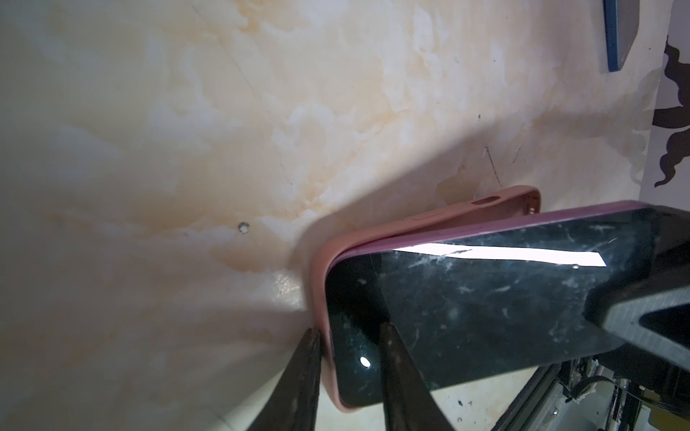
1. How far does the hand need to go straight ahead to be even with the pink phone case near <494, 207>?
4.8 centimeters
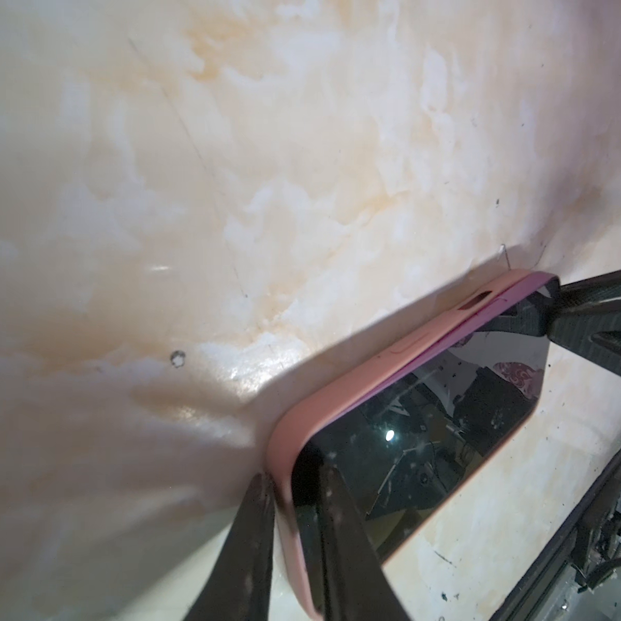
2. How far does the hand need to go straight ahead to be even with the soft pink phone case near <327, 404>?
1.3 centimeters
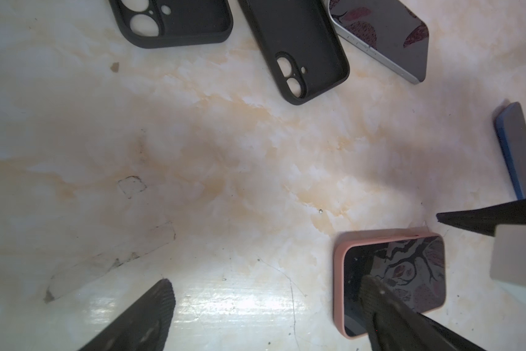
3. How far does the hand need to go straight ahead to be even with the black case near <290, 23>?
14.9 centimeters
